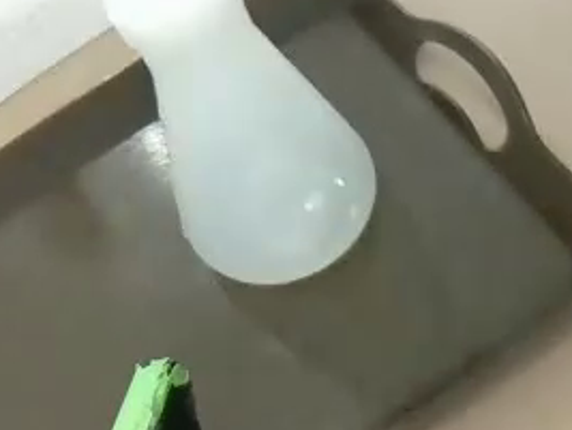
Question: Need to know the nearer one: point 425,364 or point 5,159.
Answer: point 425,364

Question: How far into the scene is point 450,35, counting from the camera? Measure in cm. Leave out the unit.
Answer: 41.0

Question: Please estimate how far point 425,364 lies from point 5,159. Measure in cm. Leave out the unit.
Answer: 28.7

Question: the depth at point 397,212? Measure in cm. Leave out the unit.
Answer: 40.3

Question: If you measured from the camera, would point 350,356 or point 5,302 be closer?
Answer: point 350,356

